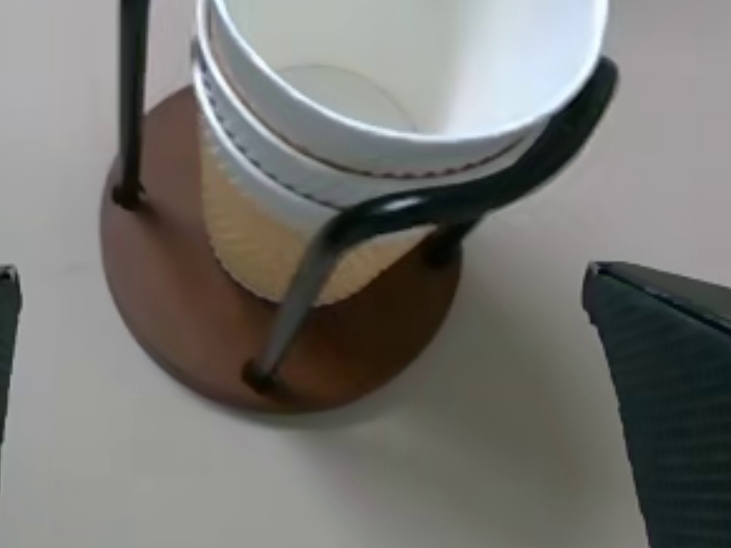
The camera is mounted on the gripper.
Q1. Give an estimate of the distance between the stacked cups seen at <395, 46> and the spot at <13, 192>. (in inches) No need to be exact. Spell it out.
A1. Five inches.

Q2. Say which is more distant from the camera: the spot at <639, 473> or the spot at <224, 230>.
A2. The spot at <224, 230>.

Q3. I'd like to know which is nearer the camera: the stacked cups seen at <395, 46> or the spot at <247, 137>.
A3. The spot at <247, 137>.

Q4. Which one is farther, camera-wise: the spot at <368, 1> or the spot at <370, 483>?
A4. The spot at <370, 483>.

Q5. How far from the camera would you say the spot at <13, 192> is? (in inches) No need to be exact. Spell it out.
A5. Eleven inches.

Q6. Calculate the distance from the spot at <224, 230> to the spot at <357, 498>. (in inches) No need to be exact. Spell it out.
A6. Three inches.

Q7. Work out how far the spot at <368, 1> is from the spot at <247, 137>. (in inches) No need to be exact. Spell it out.
A7. Two inches.

